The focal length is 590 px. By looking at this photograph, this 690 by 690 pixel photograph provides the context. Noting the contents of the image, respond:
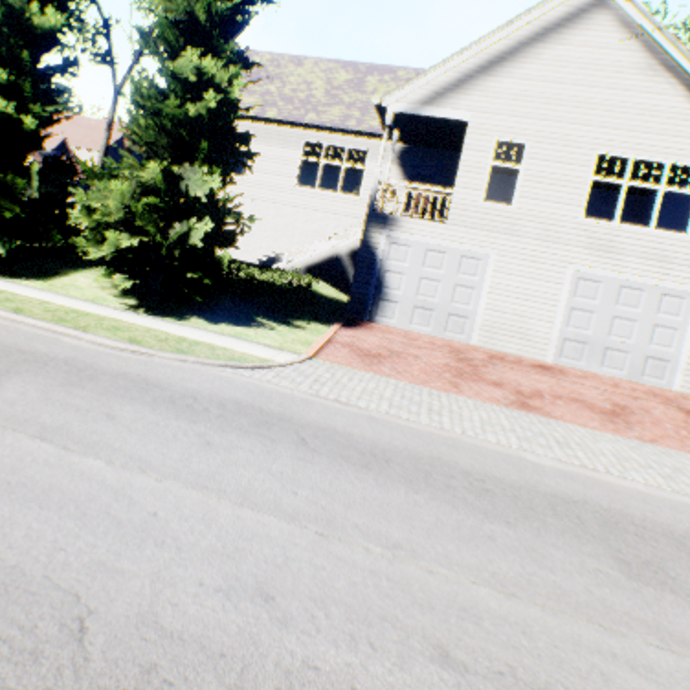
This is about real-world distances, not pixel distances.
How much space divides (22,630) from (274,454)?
3854 mm

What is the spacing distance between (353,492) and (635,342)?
1438cm

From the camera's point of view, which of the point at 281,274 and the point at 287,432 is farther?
the point at 281,274

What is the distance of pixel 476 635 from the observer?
4666 mm

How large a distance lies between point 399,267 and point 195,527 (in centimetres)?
1478

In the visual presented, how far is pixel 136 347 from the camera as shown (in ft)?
34.0

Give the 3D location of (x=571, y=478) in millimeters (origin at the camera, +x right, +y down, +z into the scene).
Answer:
(3117, 1808, 9138)

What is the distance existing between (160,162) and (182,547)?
10.7m

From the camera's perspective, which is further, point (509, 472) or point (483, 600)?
point (509, 472)

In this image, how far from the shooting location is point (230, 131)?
14277mm

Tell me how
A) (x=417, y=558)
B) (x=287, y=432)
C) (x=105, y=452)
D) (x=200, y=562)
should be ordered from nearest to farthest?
(x=200, y=562) → (x=417, y=558) → (x=105, y=452) → (x=287, y=432)

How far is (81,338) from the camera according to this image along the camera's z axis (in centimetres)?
1041

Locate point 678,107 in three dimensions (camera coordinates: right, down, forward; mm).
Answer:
(9215, -6778, 17278)

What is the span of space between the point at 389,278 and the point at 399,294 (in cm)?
60

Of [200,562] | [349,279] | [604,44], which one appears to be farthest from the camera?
[349,279]

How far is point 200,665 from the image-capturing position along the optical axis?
11.7 feet

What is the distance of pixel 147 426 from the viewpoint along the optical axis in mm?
6934

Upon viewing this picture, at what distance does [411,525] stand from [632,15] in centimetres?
1691

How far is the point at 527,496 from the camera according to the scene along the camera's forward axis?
790 cm

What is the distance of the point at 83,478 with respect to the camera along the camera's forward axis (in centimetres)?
532

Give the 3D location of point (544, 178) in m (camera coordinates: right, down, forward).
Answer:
(5.80, -5.03, 17.98)

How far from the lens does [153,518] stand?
4981 millimetres

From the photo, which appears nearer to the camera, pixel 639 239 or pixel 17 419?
pixel 17 419
